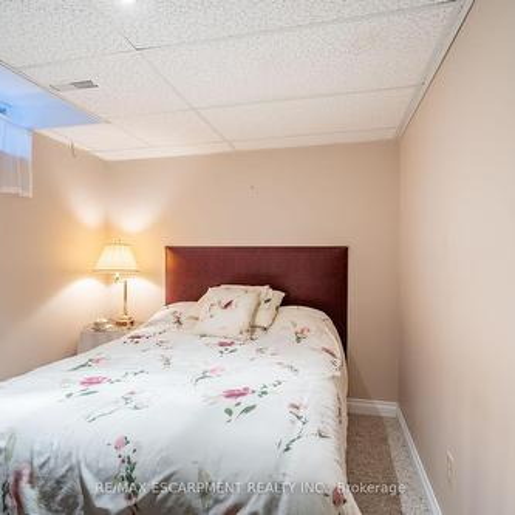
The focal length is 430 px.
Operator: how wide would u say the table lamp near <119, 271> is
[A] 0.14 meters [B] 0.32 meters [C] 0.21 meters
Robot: [B] 0.32 meters
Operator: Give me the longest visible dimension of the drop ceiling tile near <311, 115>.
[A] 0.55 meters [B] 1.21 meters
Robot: [B] 1.21 meters
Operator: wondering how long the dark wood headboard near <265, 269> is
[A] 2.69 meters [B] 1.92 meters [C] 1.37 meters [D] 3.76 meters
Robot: [C] 1.37 meters
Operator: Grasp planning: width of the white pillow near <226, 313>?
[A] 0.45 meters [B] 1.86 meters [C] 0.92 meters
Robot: [A] 0.45 meters
